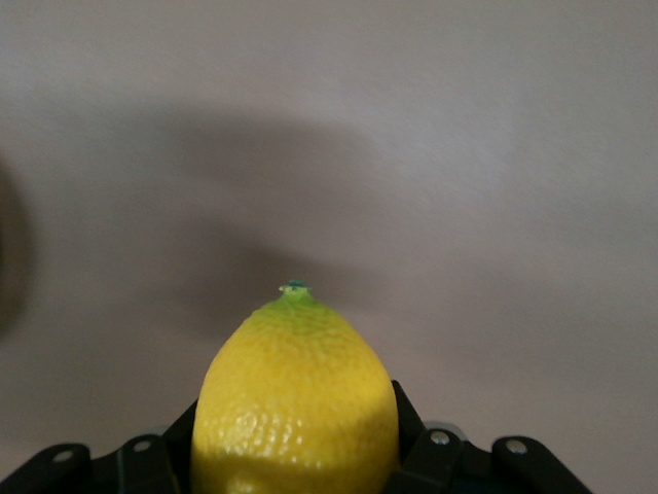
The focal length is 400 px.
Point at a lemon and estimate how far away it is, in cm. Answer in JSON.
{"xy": [295, 417], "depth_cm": 10.1}
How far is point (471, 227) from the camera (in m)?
0.257
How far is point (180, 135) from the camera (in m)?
0.248
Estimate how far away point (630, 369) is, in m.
0.278
